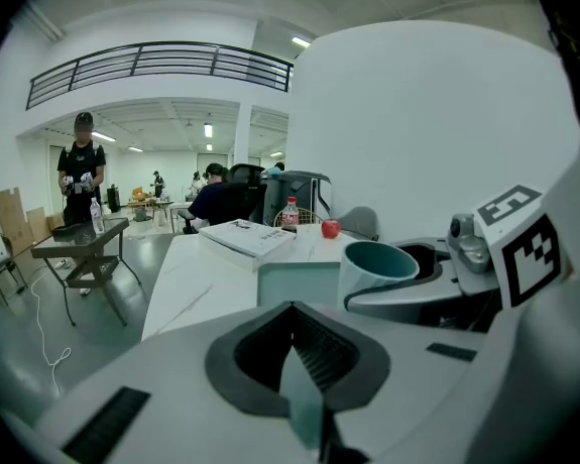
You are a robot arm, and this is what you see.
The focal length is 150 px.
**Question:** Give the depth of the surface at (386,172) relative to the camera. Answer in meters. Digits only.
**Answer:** 1.193

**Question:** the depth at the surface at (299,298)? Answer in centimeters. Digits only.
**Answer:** 28.3

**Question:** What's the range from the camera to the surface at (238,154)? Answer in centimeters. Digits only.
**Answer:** 239.9

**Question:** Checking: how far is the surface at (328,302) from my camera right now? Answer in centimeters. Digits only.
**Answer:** 27.6

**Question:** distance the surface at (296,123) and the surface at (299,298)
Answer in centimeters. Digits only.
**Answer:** 287.3

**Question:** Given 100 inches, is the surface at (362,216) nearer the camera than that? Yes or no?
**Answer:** yes

